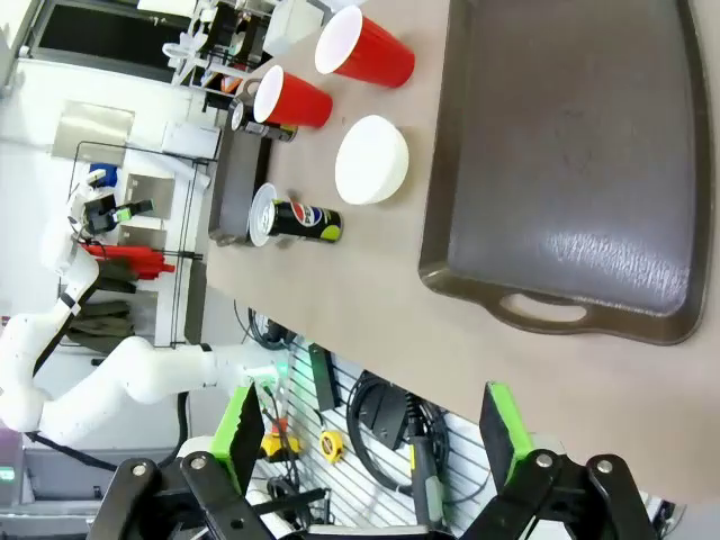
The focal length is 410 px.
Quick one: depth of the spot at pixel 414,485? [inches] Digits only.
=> 22.6
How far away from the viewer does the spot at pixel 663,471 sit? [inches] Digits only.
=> 9.2
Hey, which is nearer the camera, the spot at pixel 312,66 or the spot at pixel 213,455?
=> spot at pixel 213,455
